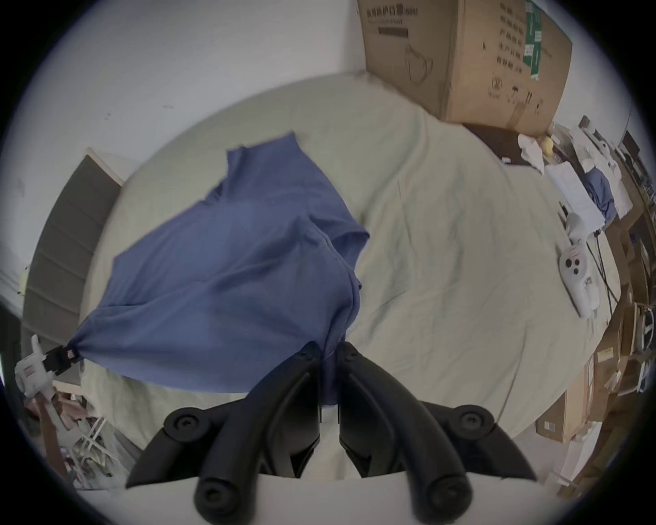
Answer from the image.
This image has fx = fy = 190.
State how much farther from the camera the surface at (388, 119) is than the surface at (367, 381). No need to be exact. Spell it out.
eleven inches

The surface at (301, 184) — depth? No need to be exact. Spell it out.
eleven inches

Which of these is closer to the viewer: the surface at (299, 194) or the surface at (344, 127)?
the surface at (299, 194)

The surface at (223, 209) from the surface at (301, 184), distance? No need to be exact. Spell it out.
five inches

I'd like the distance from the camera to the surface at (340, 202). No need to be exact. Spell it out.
ten inches

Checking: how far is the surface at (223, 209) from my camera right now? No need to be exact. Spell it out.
eleven inches

